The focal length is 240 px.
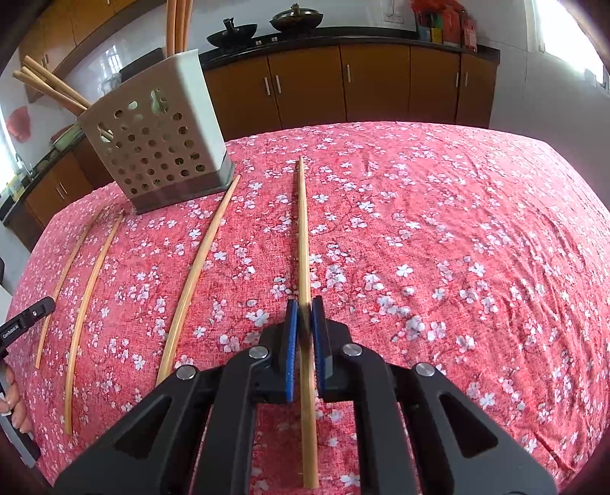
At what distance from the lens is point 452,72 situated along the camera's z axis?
939 millimetres

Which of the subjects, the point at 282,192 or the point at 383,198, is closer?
the point at 383,198

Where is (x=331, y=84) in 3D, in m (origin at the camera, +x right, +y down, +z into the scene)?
(0.148, -0.890, 1.058)

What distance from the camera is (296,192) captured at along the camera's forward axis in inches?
8.11

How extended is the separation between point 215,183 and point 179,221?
0.053 m

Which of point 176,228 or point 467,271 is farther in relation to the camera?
point 176,228

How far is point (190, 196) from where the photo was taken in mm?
225

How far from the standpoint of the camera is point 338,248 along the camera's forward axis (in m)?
0.159

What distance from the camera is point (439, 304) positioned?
4.77 inches

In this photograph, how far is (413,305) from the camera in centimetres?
12.3

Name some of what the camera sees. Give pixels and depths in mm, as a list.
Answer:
- cloth (458, 248): 144 mm

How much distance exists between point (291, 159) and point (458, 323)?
8.73 inches

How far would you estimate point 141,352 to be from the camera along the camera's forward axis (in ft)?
0.398

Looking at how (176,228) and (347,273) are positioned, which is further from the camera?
(176,228)

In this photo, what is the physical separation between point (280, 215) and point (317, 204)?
31mm

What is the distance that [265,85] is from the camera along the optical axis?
102.4 centimetres

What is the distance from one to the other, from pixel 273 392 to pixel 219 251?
0.130m

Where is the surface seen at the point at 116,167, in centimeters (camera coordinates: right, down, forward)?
(-19.9, -8.5, 17.9)
